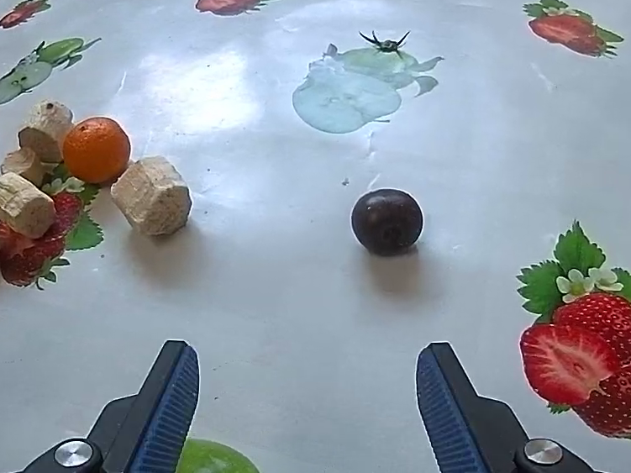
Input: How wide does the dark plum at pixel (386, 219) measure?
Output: 2.9 centimeters
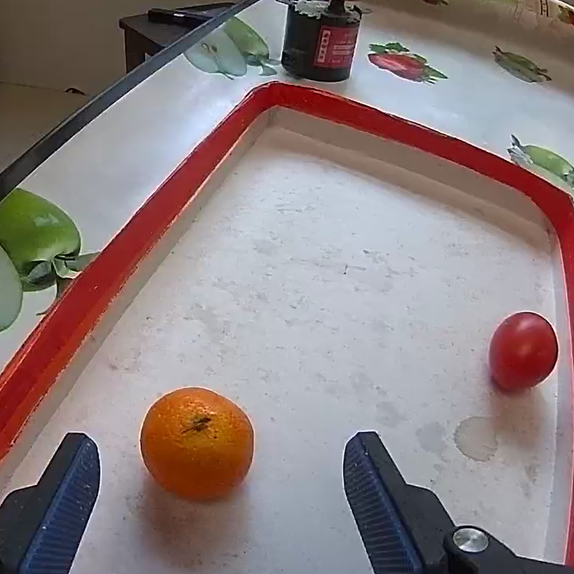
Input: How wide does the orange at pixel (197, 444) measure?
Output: 3.6 centimeters
